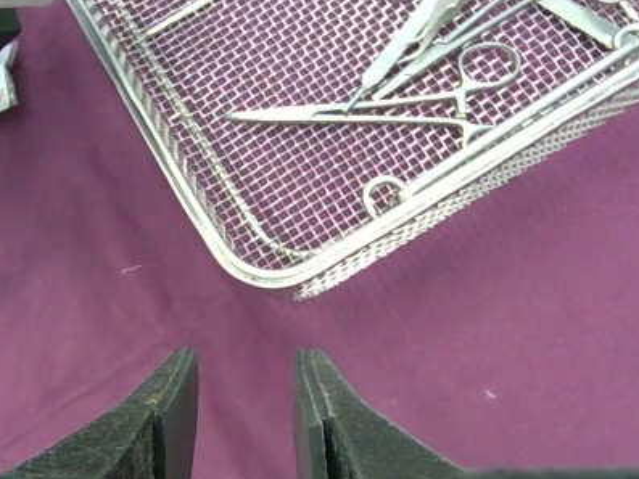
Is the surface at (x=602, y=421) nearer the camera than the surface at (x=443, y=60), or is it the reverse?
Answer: surface at (x=602, y=421)
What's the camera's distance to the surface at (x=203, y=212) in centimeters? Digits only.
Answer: 23.7
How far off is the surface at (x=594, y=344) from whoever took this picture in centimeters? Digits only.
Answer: 27.8
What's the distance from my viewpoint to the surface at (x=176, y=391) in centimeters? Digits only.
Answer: 11.1
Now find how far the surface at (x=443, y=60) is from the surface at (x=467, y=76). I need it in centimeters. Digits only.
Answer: 1.5
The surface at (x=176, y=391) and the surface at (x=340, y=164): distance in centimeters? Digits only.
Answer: 21.0
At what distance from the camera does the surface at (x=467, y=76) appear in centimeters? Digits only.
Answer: 31.3
